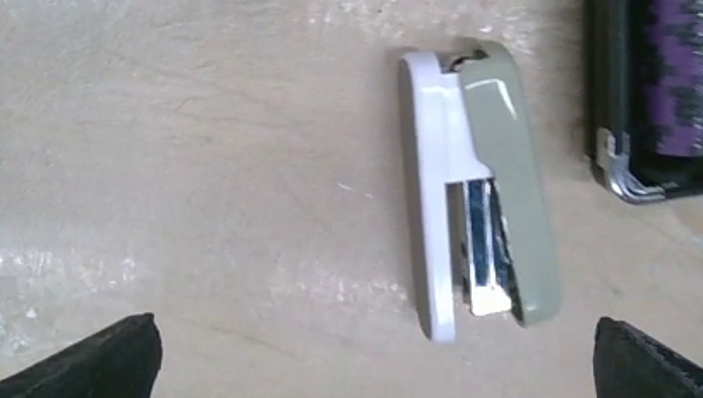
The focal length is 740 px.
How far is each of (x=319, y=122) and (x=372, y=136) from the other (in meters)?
0.020

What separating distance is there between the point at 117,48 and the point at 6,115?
43 mm

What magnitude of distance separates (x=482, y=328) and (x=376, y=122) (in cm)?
9.5

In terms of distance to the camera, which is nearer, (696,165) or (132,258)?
(696,165)

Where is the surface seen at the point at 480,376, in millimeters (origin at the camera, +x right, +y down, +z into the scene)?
(54, 73, 300)

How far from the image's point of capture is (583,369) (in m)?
0.304

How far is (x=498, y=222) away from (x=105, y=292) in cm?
14.4

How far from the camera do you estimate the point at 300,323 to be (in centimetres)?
28.5

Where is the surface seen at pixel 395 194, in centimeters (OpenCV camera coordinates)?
(1.7, -0.1, 27.6)

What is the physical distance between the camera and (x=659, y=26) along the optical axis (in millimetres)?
231

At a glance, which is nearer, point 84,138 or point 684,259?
point 84,138

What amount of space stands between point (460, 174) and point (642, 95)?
67 mm

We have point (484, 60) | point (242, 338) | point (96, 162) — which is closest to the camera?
point (484, 60)

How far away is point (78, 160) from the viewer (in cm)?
26.2

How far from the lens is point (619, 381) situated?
125mm

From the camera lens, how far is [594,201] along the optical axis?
285 millimetres

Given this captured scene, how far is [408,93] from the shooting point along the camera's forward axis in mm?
247

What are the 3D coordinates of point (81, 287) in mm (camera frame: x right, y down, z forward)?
(-96, 32, 273)

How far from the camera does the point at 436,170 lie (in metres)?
0.249

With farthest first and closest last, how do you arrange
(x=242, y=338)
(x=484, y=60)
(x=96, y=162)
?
1. (x=242, y=338)
2. (x=96, y=162)
3. (x=484, y=60)

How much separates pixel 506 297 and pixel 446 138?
0.212 ft

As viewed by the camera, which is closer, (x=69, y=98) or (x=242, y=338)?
(x=69, y=98)

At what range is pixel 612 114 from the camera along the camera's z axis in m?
0.241
